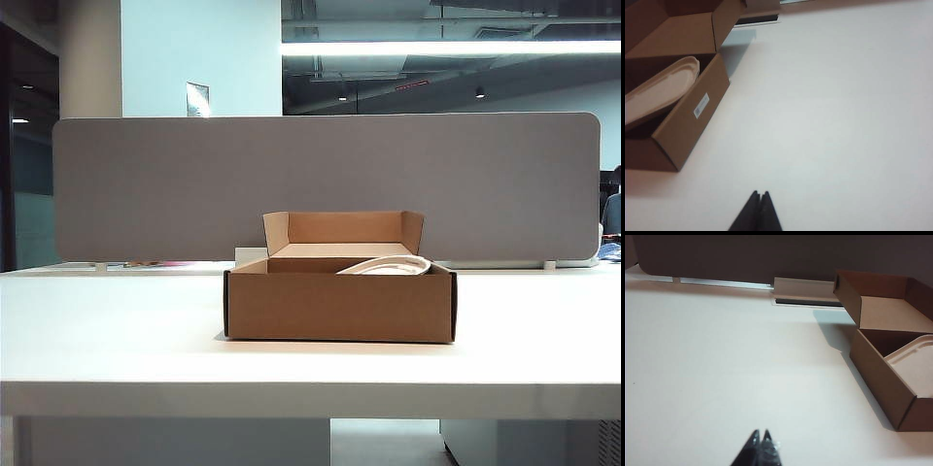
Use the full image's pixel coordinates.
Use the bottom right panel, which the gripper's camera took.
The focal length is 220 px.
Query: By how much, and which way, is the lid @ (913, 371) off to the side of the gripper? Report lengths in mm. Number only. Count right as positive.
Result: 229
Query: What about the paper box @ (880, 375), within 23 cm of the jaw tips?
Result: no
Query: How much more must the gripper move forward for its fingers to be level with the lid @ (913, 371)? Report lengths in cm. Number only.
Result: 25.0
